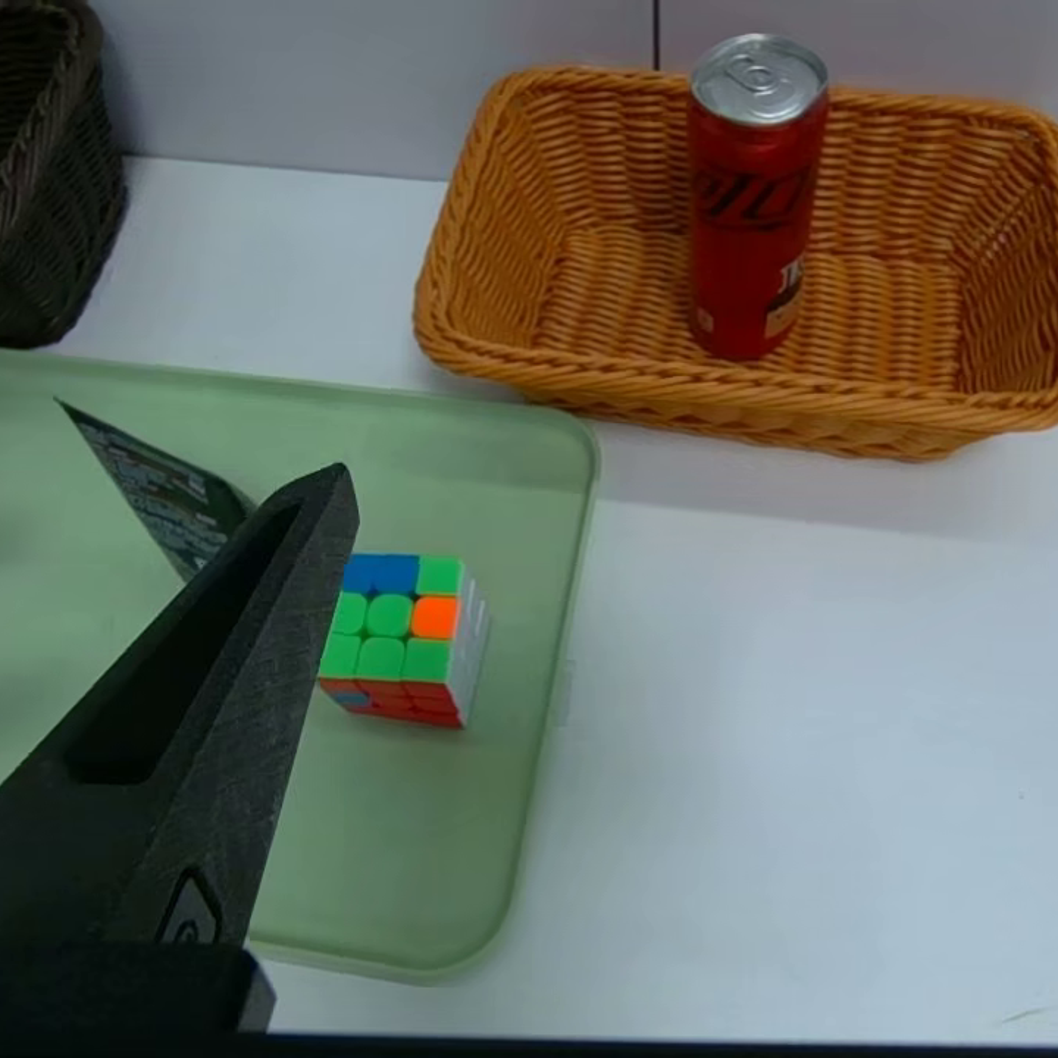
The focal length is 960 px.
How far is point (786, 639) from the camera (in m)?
0.440
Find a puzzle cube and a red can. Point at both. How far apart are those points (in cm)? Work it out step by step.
Puzzle cube: at (401, 641), depth: about 38.1 cm
Red can: at (757, 200), depth: about 40.4 cm
Offset across the image: about 23.5 cm
Depth offset = 40.4 - 38.1 = 2.3 cm
Distance = sqrt(offset across the image^2 + depth offset^2) = sqrt(23.5^2 + 2.3^2) = 23.6 cm
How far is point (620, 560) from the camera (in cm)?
46.1
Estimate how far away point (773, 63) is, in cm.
38.4
